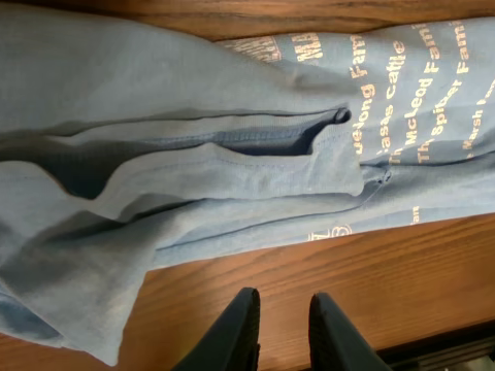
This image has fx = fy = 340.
Euclidean distance to the grey cloth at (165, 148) from fingertips: 4 inches
